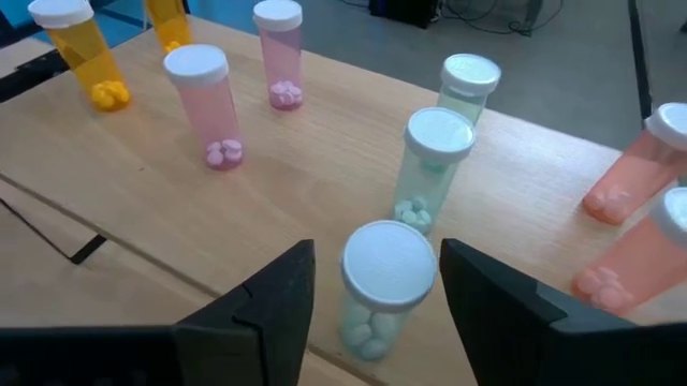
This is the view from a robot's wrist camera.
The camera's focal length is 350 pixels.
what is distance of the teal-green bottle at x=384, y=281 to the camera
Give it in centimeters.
Estimated at 9.0 centimeters.
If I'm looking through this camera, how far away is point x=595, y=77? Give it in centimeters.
Estimated at 219.3 centimeters.
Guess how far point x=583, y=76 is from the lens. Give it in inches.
Looks like 86.3 inches.
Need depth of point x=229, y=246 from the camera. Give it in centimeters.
I'd say 16.4 centimeters.
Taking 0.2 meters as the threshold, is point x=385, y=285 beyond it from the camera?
No
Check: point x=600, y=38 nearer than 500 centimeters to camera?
Yes
